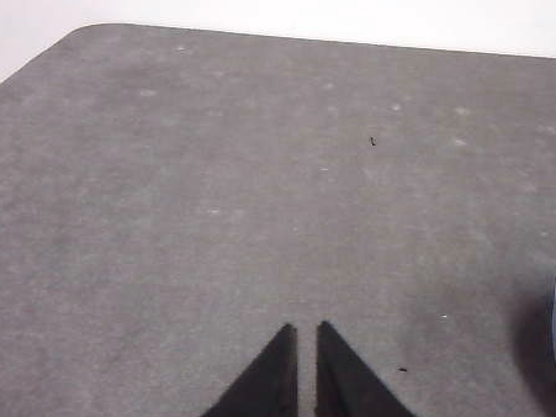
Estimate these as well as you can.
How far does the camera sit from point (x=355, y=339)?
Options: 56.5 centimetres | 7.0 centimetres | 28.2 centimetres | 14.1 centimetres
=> 28.2 centimetres
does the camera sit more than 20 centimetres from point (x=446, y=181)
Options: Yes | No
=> Yes
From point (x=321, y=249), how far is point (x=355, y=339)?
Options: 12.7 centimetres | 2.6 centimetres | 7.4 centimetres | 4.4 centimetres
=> 7.4 centimetres
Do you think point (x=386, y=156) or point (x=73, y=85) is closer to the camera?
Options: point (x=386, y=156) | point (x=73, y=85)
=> point (x=386, y=156)
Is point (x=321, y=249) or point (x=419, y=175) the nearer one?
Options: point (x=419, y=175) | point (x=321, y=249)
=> point (x=321, y=249)
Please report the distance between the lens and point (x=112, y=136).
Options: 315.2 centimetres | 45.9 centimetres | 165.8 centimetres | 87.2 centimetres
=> 45.9 centimetres
